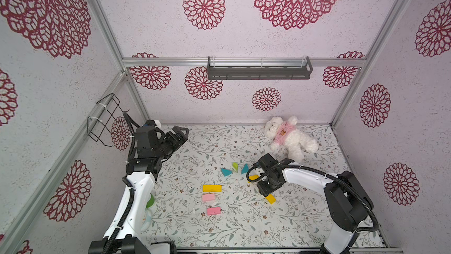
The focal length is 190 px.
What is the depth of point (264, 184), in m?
0.835
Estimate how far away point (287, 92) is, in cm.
111.4
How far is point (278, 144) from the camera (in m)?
1.098
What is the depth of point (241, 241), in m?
0.808
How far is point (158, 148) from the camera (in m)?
0.644
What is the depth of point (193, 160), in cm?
106.9
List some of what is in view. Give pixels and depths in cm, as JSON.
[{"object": "teal triangle block", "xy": [226, 172], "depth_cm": 102.2}, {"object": "hot pink block", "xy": [217, 211], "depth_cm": 88.0}, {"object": "yellow block", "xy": [207, 188], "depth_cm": 95.5}]
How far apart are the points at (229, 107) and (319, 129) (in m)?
0.584
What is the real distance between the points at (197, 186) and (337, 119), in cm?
94.6
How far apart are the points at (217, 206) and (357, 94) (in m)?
0.954
